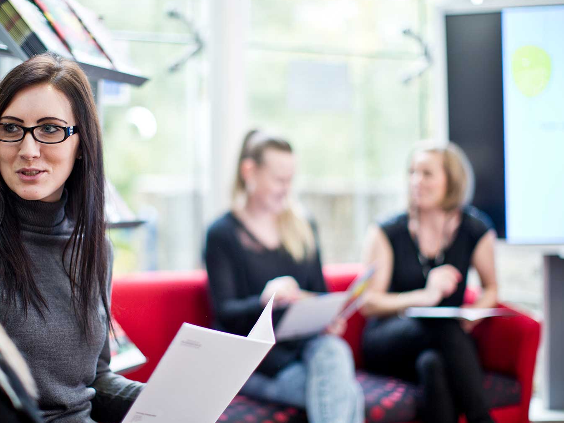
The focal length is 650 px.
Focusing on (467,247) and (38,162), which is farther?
(467,247)

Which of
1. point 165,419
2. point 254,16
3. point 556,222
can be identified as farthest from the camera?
point 254,16

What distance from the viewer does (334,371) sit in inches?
82.7

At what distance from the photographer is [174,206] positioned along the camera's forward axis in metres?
3.33

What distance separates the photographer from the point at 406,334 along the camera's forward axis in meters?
2.45

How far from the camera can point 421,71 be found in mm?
3173

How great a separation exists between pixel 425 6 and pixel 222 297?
7.02ft

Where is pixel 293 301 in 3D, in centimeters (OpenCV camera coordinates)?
(4, 30, 213)

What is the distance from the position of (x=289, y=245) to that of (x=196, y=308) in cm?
42

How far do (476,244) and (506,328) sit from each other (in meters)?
0.36

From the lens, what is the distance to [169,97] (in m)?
3.14

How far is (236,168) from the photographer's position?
8.13 ft

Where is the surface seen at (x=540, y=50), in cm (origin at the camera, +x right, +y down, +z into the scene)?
(103, -65, 266)

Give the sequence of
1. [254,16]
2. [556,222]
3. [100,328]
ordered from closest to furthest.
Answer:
1. [100,328]
2. [556,222]
3. [254,16]

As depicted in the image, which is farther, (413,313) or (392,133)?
(392,133)

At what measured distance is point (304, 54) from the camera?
3328 millimetres

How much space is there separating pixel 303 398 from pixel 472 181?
47.5 inches

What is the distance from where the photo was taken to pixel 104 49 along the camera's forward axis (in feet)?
5.74

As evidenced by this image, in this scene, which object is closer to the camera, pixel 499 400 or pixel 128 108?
pixel 499 400

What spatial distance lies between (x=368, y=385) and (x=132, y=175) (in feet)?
5.16

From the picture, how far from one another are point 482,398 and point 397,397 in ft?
0.91

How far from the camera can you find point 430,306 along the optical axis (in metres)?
2.52

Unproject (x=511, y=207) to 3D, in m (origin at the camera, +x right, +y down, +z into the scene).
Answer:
(0.93, -0.02, 2.68)
